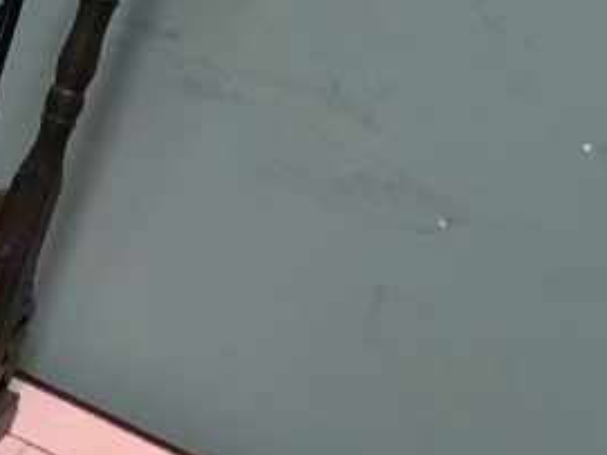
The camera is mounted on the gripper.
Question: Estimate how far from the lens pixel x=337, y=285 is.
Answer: Looks like 15.9in.

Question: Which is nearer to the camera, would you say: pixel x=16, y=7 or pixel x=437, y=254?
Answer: Pretty sure it's pixel x=16, y=7.

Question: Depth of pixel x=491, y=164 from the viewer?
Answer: The camera is 15.2in from pixel x=491, y=164.

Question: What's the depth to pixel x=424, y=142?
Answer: Somewhere near 15.2in.

